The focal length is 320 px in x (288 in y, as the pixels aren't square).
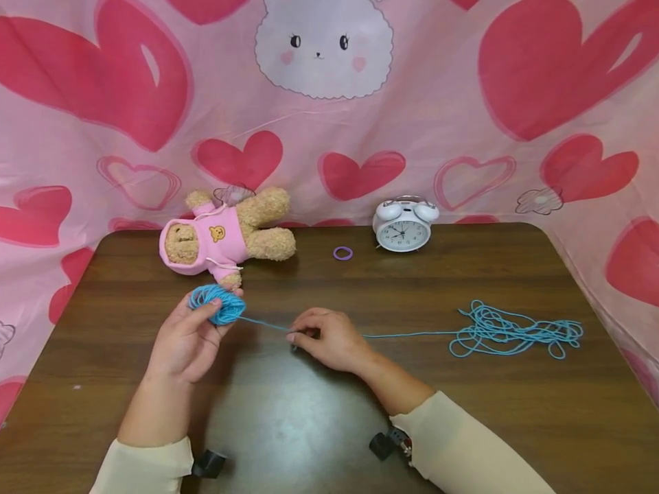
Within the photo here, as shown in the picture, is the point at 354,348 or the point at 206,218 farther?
the point at 206,218

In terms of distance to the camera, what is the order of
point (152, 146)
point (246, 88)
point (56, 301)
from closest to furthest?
1. point (246, 88)
2. point (152, 146)
3. point (56, 301)

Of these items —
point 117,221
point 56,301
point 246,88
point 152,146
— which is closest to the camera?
point 246,88

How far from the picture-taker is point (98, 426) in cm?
46.3

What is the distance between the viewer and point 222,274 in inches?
23.83

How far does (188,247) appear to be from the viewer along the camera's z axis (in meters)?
0.57

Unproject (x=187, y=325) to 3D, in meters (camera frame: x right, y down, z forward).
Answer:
(-0.181, 0.111, 0.394)

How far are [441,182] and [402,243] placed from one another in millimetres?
151

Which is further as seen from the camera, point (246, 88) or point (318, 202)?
point (318, 202)

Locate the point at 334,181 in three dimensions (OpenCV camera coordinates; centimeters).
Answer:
(0.9, -13.2, 58.2)

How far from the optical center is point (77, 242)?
0.60 m

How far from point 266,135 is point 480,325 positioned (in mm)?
523

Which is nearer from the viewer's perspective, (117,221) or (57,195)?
(57,195)

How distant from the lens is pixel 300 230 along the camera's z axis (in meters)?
0.76

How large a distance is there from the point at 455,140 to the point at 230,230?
1.436ft

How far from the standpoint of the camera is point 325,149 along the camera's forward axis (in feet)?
1.73

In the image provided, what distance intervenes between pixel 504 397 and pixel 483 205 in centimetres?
40.4

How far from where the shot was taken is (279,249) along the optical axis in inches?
22.12

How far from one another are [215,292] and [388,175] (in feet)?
1.24

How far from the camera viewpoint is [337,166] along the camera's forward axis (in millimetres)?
552

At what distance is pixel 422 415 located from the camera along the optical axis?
1.346 feet

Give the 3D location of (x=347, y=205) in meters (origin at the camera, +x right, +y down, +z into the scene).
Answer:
(0.036, -0.095, 0.650)

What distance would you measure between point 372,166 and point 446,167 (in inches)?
5.50
